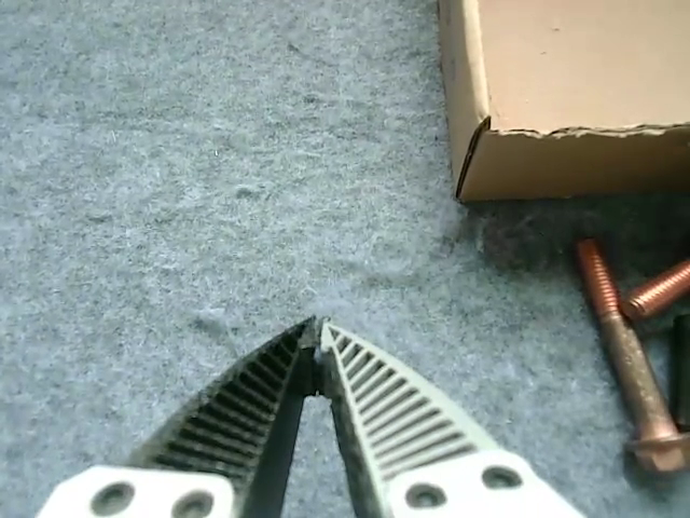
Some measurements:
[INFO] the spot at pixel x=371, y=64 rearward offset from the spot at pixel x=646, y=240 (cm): 3.5
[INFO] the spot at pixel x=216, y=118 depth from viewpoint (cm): 20.4
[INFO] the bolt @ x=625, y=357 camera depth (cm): 15.1
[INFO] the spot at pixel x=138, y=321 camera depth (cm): 17.9
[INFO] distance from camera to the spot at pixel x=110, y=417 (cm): 16.9
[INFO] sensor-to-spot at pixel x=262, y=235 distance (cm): 18.5
